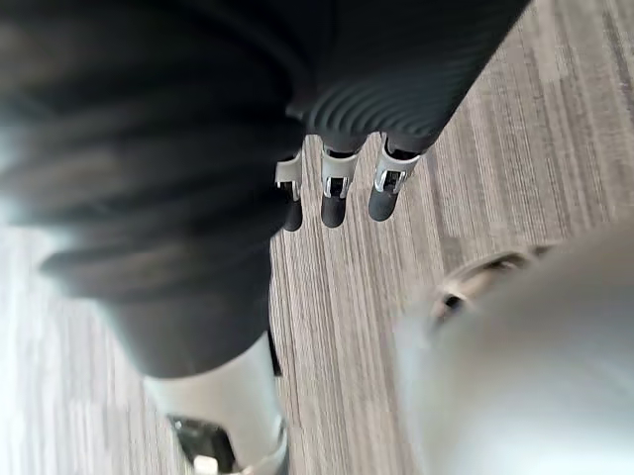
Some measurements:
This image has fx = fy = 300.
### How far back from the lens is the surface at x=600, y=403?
4.9in

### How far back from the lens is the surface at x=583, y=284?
5.4in

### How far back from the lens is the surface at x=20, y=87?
1.5in

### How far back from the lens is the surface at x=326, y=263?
24.8in

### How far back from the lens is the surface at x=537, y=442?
5.4in

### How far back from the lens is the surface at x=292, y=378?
25.8in

